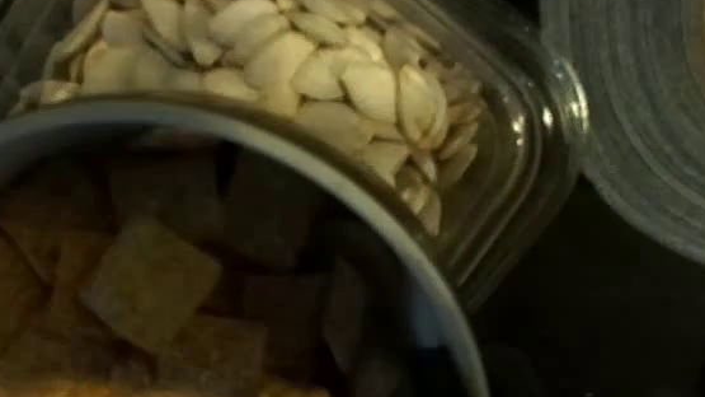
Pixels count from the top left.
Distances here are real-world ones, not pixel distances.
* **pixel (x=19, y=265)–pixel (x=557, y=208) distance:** 4.9 in
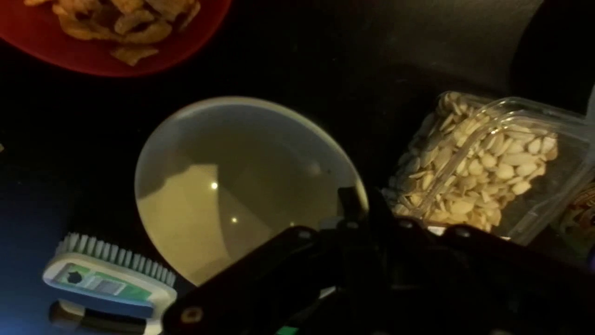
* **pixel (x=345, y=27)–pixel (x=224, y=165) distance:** 4.9 in
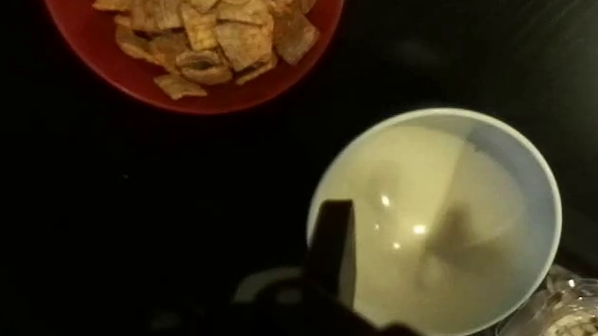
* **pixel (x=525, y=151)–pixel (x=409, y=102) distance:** 2.6 in
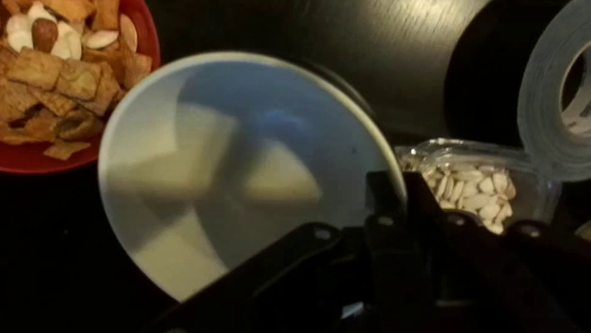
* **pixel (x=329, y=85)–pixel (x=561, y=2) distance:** 10.1 in
